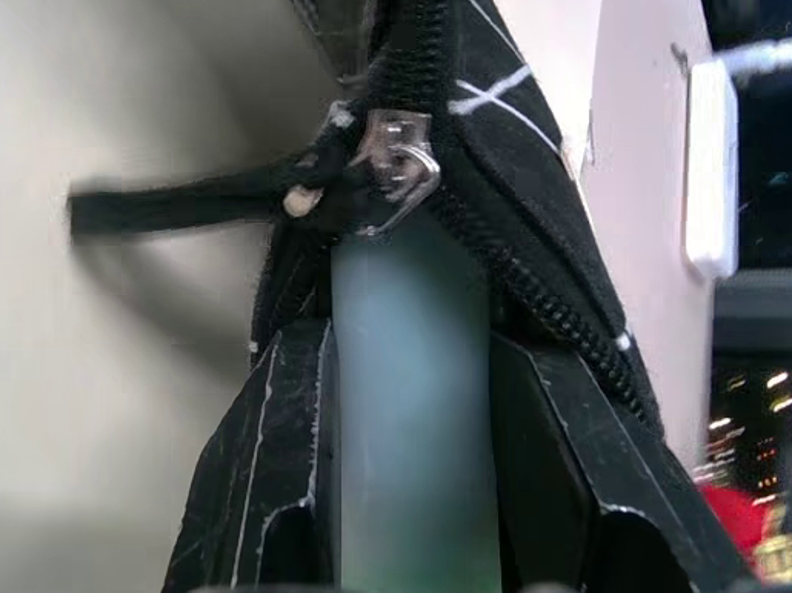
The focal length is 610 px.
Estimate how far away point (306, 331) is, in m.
0.085
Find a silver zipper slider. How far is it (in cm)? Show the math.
Pixel: (396, 151)
Endpoints: (392, 111), (399, 222)
Apparent size = sqrt((399 - 392)^2 + (222 - 111)^2) = 111 px
Real size ≈ 1.4 cm
Distance = focal length * real size / apparent size = 610 * 1.4 / 111 = 7.7 cm
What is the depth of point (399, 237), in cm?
8.8
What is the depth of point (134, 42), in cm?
13.3
